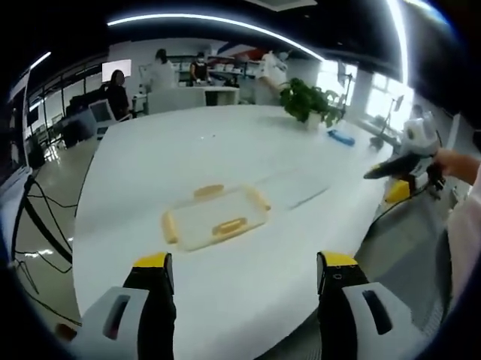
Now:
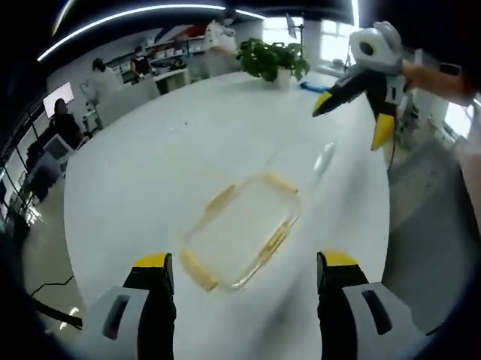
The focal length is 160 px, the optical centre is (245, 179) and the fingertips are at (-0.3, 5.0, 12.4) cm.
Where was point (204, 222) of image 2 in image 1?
[190, 203]
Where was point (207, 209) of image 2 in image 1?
[195, 194]
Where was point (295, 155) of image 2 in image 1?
[286, 184]
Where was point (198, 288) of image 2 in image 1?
[163, 239]
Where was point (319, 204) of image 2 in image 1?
[284, 223]
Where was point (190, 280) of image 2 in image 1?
[161, 232]
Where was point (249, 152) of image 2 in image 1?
[250, 171]
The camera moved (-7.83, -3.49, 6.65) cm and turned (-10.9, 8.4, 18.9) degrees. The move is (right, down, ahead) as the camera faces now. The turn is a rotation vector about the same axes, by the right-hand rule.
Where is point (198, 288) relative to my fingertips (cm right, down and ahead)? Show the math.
Match in image 1: (163, 239)
Lens distortion: too large to triangulate
Depth by eye: about 16.2 cm
Right of the camera: about -6.0 cm
Down from the camera: about 13.8 cm
From the fingertips = (right, down, depth) - fingertips = (-6.0, 13.8, 16.2) - (-0.3, 5.0, 12.4) = (-5.7, 8.8, 3.8) cm
Is that point where the fingertips would close? no
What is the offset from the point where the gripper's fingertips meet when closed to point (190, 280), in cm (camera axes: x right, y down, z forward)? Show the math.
Match in image 1: (161, 232)
Lens distortion: too large to triangulate
Depth by eye: about 16.9 cm
Right of the camera: about -7.2 cm
Down from the camera: about 13.2 cm
From the fingertips = (right, down, depth) - fingertips = (-7.2, 13.2, 16.9) - (-0.3, 5.0, 12.4) = (-6.9, 8.2, 4.5) cm
Is that point where the fingertips would close? no
